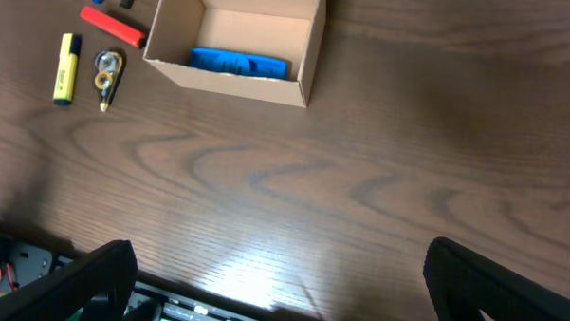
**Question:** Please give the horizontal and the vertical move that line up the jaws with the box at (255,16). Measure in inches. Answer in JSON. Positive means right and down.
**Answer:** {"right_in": -1.4, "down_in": -2.4}

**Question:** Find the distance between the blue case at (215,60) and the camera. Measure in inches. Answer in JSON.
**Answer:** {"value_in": 16.6}

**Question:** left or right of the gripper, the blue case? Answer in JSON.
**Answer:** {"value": "left"}

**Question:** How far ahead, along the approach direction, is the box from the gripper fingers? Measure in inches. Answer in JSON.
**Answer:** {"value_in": 16.6}

